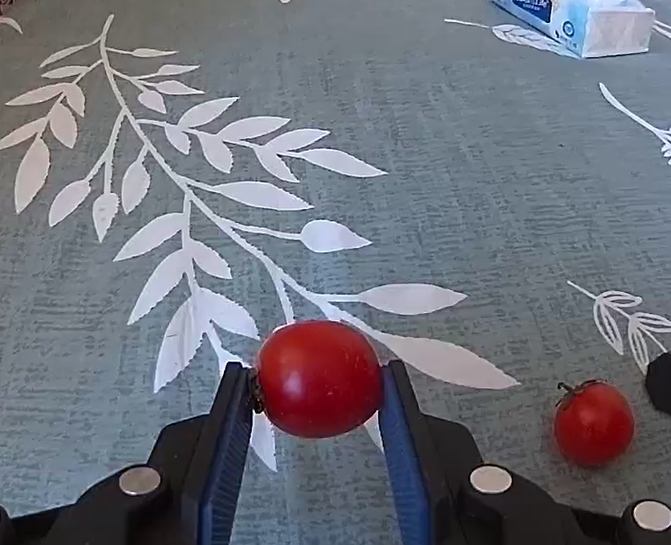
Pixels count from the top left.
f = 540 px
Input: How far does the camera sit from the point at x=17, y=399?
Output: 0.163 m
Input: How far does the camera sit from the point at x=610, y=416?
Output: 0.150 m
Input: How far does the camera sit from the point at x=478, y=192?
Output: 0.250 m
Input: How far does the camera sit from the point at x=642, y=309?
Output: 0.206 m
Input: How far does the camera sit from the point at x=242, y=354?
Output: 0.184 m
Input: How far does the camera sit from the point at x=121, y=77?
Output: 0.302 m
